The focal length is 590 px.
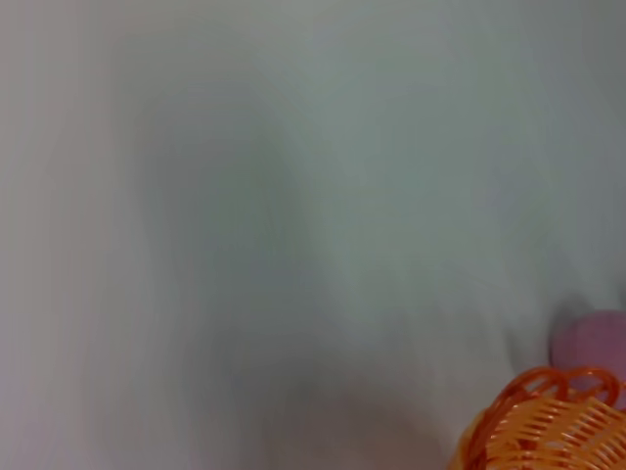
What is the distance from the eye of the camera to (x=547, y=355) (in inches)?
13.66

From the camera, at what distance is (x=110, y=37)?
0.258 m

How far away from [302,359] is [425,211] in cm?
12.5

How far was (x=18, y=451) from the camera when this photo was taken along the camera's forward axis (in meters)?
0.182

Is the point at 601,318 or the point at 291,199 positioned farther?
the point at 601,318

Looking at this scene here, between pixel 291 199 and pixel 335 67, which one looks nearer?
pixel 291 199

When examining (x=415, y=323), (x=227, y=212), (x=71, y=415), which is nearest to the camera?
(x=71, y=415)

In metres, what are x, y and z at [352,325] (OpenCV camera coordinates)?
(0.021, 0.041, 0.274)

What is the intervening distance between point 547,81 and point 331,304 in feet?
1.015

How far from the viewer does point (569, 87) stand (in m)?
0.492

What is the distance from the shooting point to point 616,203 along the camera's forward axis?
0.466m

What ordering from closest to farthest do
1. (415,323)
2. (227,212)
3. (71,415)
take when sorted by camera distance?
1. (71,415)
2. (227,212)
3. (415,323)

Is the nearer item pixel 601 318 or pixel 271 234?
pixel 271 234

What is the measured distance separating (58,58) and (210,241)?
9.5 centimetres

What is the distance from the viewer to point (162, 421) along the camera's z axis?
0.210 metres

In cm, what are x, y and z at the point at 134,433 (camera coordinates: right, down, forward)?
(-5.8, 6.6, 20.3)

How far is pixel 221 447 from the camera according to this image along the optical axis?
218mm

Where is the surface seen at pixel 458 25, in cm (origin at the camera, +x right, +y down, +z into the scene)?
(10.8, -15.0, 42.7)

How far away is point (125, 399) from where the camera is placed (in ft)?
0.674

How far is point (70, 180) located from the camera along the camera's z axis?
224 millimetres

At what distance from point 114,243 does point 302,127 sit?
12.0 centimetres

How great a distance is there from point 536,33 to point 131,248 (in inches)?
15.97

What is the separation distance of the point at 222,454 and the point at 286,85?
18.2cm
